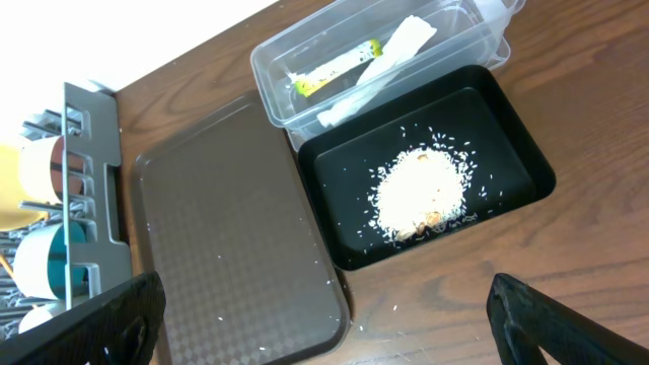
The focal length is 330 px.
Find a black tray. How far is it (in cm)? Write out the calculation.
Position in the image: (460, 105)
Edges: (314, 208), (523, 124)
Apparent size = sqrt((523 - 314)^2 + (208 - 124)^2) = 225 px
Real size: about 28.1 cm
Distance from the camera = focal length * real size / apparent size = 330 * 28.1 / 225 = 41.2 cm
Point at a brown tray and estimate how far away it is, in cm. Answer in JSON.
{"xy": [230, 241], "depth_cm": 50.1}
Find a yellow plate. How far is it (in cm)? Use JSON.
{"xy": [16, 217], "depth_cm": 54.7}
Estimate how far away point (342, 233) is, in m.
0.45
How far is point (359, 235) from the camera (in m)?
0.44
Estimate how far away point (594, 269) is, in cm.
35.4
